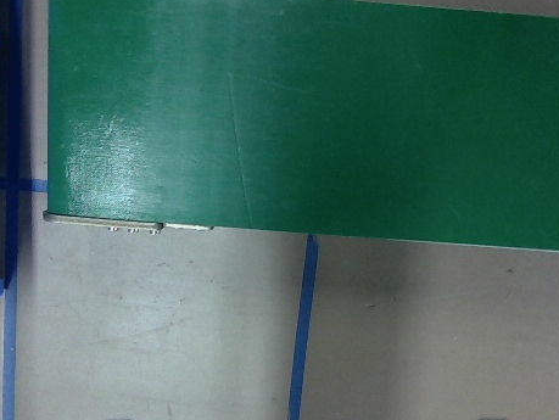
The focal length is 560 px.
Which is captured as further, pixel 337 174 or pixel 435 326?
pixel 435 326

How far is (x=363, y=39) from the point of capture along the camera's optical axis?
1.186ft

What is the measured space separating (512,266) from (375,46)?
215 mm

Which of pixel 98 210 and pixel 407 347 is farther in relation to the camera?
pixel 407 347

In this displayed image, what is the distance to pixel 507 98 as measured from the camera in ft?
1.210

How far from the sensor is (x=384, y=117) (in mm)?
369

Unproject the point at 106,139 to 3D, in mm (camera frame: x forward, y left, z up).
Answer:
(367, 113, 46)

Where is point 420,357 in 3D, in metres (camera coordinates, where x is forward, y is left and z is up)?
(0.465, -0.117, -0.122)

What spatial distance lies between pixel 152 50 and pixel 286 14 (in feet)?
0.287

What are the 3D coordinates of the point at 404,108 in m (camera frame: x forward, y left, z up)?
(0.368, -0.081, 0.065)

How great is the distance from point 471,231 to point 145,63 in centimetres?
24.0

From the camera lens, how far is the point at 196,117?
36.7cm

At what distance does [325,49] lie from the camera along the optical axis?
36.2 cm

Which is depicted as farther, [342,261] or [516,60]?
[342,261]

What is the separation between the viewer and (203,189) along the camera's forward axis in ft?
1.221

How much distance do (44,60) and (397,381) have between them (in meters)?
0.378

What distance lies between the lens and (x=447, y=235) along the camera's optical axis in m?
0.378

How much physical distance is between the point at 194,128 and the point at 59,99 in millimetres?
88

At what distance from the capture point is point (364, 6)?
1.174 ft

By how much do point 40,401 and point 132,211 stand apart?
0.212 meters

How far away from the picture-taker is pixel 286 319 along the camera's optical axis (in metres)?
0.459
